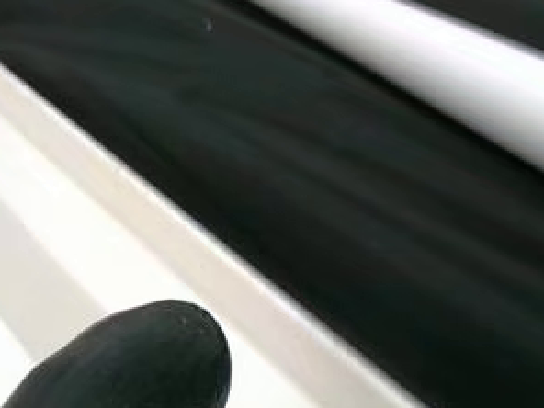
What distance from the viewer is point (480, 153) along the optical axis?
271mm

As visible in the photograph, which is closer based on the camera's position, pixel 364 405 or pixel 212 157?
pixel 364 405

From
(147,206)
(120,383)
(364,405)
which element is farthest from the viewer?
(147,206)

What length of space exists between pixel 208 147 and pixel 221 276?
9.1 centimetres

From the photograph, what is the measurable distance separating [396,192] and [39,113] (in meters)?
0.138

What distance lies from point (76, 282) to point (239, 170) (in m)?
0.075

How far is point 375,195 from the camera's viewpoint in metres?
0.258

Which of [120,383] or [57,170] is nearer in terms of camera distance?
[120,383]

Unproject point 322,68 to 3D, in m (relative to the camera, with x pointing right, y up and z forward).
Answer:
(0.024, 0.060, 0.343)

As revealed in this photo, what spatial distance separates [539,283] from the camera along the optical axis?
0.209 metres

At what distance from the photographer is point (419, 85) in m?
0.303

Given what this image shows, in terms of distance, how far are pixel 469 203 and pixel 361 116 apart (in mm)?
72

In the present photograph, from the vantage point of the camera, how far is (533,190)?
0.816 feet

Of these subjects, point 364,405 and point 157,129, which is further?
point 157,129

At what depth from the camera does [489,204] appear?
245 mm

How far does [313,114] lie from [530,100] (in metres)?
0.090

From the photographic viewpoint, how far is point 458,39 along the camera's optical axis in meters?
0.295

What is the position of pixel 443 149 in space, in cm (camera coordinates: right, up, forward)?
(6.4, 2.1, 27.6)

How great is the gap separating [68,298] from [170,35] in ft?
0.660

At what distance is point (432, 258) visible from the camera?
22.6 centimetres

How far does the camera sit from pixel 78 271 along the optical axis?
0.796ft

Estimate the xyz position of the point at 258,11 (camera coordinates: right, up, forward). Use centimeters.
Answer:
(-0.5, 10.3, 42.3)

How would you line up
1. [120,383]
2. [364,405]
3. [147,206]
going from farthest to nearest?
[147,206] > [364,405] > [120,383]
